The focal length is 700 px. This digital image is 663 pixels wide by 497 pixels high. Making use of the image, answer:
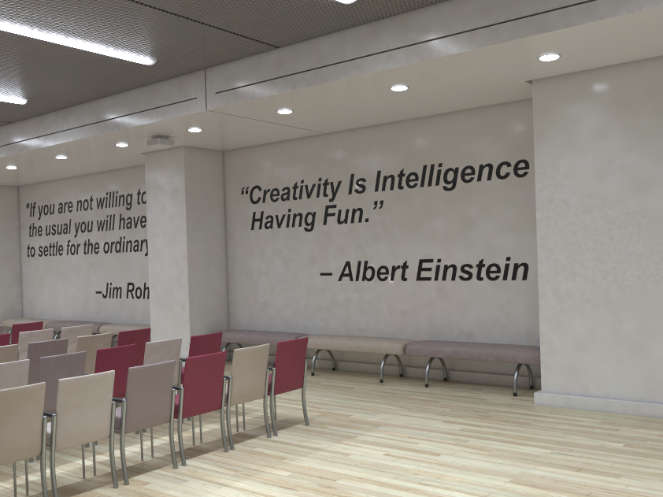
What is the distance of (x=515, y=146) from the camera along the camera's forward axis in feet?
28.2

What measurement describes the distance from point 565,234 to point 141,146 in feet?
22.1

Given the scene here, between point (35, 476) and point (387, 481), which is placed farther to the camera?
point (35, 476)

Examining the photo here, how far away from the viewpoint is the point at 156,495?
5.00 metres

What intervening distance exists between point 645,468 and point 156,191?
8.62 metres

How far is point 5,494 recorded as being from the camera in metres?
5.13

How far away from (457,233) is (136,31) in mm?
4585

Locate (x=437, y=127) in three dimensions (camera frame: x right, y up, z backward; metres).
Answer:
(1.40, 1.59, -9.27)

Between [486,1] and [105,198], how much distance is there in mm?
9692

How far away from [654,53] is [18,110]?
340 inches

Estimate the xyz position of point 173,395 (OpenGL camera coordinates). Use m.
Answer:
(-1.28, -1.18, -5.62)

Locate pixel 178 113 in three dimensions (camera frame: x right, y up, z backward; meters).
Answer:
(-1.93, 1.70, -8.85)

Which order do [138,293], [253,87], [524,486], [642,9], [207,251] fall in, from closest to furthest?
[524,486], [642,9], [253,87], [207,251], [138,293]

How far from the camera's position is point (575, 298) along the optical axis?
730cm

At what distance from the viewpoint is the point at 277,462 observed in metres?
5.70

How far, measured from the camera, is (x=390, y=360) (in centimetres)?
975

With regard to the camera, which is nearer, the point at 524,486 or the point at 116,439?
the point at 524,486

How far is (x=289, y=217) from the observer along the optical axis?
429 inches

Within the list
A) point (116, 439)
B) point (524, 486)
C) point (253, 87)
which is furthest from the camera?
point (253, 87)

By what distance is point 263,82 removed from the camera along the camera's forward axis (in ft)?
26.0

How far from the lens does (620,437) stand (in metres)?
6.11

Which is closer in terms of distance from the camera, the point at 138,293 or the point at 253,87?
the point at 253,87

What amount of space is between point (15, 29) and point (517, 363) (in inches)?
262
